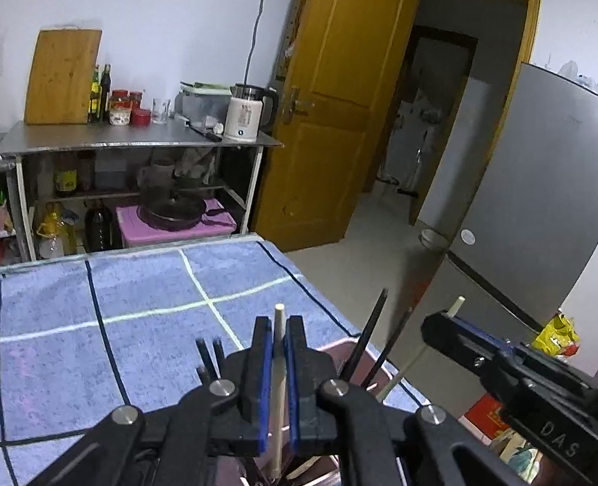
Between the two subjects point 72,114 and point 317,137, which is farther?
point 317,137

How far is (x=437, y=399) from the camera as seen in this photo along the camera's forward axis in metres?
1.17

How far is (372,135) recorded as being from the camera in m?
1.89

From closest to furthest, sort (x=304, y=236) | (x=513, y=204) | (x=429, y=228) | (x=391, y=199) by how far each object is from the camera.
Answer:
(x=513, y=204) → (x=304, y=236) → (x=429, y=228) → (x=391, y=199)

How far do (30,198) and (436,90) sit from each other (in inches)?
145.18

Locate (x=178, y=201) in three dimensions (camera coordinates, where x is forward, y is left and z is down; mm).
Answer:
(1332, 539, -188)

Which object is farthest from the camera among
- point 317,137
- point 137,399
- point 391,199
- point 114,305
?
point 391,199

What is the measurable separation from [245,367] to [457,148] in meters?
3.02

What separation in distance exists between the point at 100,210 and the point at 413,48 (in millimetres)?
3331

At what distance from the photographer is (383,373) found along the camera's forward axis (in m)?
0.26

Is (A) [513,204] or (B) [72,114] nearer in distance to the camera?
(A) [513,204]

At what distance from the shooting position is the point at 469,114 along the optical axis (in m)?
2.37

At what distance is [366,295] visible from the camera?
1795 mm

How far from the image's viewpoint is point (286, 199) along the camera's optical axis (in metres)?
1.71

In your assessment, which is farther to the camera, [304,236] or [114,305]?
[304,236]

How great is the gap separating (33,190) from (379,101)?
1.91 m

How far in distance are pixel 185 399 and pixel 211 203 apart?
4.952 feet

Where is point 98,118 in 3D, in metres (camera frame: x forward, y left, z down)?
(1.114, 0.878, -0.558)

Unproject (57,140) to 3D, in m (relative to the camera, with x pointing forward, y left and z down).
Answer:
(0.829, 0.849, -0.368)

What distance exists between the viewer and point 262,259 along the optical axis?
58.0 centimetres

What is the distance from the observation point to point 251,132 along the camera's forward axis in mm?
1238

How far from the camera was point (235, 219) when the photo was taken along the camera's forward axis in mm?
1538

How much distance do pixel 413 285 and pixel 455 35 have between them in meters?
2.40
